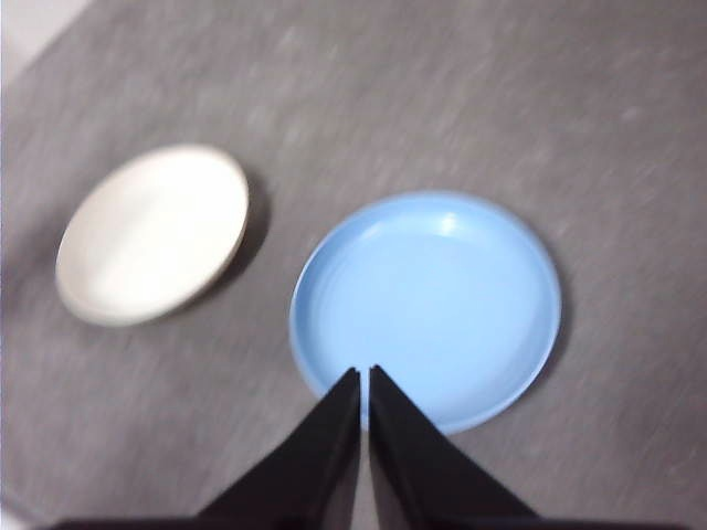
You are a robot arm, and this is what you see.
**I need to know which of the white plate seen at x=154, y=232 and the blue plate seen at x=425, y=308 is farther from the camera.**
Probably the white plate.

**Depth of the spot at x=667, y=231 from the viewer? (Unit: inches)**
14.9 inches.

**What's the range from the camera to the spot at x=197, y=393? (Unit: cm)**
About 40.6 centimeters.

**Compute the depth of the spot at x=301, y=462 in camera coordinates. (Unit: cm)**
Approximately 7.9 centimeters.

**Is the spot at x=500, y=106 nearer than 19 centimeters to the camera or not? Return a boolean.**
False

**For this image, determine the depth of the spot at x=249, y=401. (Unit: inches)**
Close to 15.4 inches.

